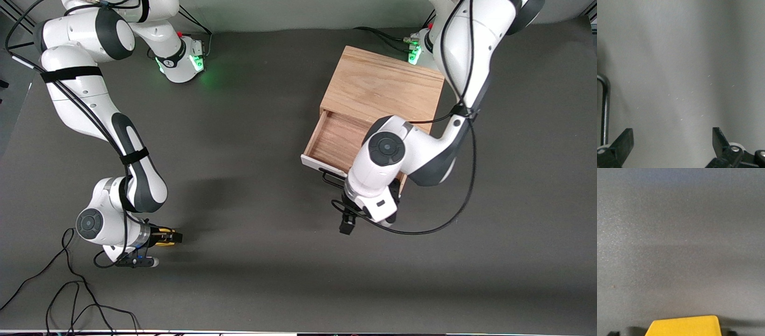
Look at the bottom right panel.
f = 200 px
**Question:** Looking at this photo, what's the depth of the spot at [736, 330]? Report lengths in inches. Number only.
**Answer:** 5.8

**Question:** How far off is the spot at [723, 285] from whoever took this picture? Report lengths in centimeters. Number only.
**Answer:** 14.6

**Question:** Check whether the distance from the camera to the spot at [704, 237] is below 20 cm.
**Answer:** yes

